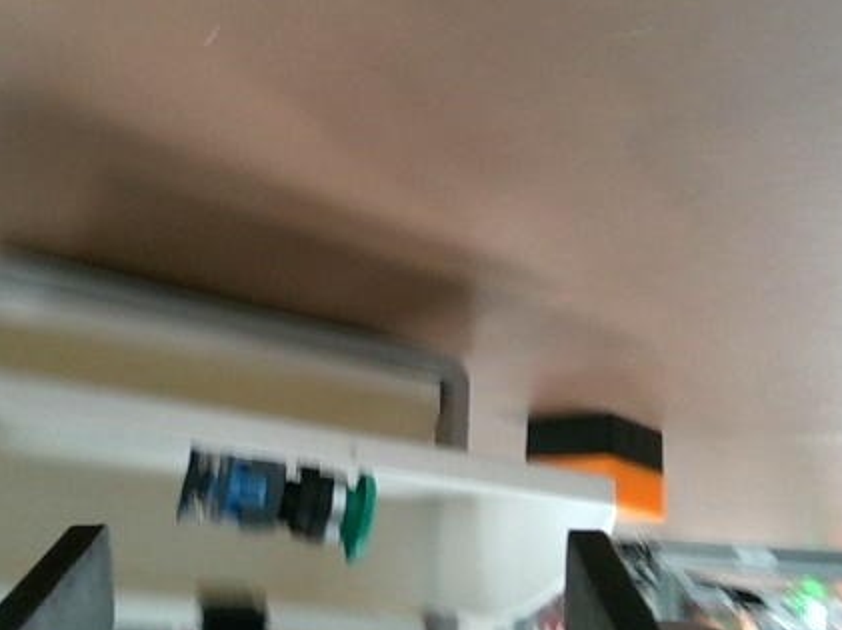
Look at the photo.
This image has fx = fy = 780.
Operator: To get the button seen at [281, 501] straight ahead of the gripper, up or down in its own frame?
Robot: down
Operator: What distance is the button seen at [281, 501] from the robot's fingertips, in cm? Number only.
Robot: 19.5
